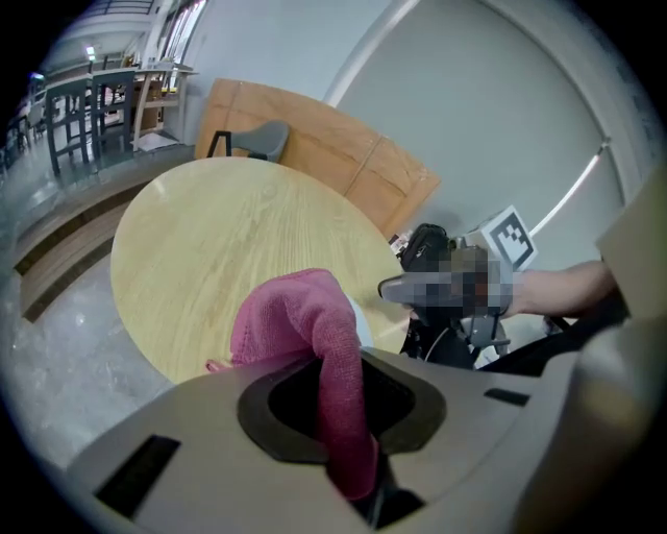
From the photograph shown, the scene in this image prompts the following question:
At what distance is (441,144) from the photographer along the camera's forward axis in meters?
0.75

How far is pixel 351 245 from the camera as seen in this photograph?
36.5 cm

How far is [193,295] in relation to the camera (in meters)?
0.14

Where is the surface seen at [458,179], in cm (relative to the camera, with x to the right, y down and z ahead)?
(83.1, -59.6, 82.2)

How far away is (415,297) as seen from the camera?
16.4 cm

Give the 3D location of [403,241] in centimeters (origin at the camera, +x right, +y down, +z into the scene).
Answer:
(51.6, -19.7, 112.1)

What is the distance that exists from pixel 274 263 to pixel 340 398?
20.0 centimetres

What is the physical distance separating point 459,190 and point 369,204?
662mm

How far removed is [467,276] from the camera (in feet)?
0.45

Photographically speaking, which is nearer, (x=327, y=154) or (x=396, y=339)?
(x=396, y=339)

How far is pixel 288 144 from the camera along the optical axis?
88.8cm

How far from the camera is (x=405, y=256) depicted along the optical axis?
1.09 metres

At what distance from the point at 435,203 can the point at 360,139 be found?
673 mm

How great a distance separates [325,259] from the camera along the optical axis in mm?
290

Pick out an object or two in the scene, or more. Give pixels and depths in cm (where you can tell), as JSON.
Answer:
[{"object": "cloth", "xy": [314, 335], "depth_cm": 8.4}, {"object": "plate", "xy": [360, 326]}]

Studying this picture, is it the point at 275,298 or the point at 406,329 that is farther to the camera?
the point at 406,329

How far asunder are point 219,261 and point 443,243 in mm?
1253

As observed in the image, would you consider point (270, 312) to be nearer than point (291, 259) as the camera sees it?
Yes
